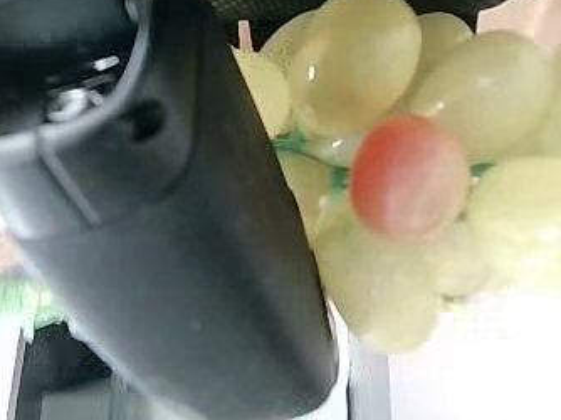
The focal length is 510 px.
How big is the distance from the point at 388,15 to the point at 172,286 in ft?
0.185

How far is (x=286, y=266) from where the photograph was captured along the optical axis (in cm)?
7.5

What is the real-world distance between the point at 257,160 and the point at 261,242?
0.011 metres

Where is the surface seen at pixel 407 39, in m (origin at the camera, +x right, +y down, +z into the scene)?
(0.022, -0.030, 0.085)

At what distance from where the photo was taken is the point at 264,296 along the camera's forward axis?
0.238ft

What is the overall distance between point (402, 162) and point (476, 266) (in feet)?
0.080

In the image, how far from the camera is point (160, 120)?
0.169 feet

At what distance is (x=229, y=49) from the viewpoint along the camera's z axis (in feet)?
0.217

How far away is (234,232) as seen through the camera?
2.51 inches

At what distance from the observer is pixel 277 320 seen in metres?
0.077

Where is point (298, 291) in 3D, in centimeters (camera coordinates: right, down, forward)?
(0.3, 1.2, 7.9)

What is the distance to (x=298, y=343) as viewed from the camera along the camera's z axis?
8.3cm

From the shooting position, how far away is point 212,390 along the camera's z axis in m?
0.080

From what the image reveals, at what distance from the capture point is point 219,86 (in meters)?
0.060

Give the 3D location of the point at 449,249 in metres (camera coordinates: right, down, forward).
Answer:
(0.030, 0.007, 0.091)

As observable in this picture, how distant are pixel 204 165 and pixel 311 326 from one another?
39 millimetres

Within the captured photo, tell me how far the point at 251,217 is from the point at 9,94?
0.031 meters

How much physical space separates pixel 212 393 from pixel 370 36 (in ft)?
0.209
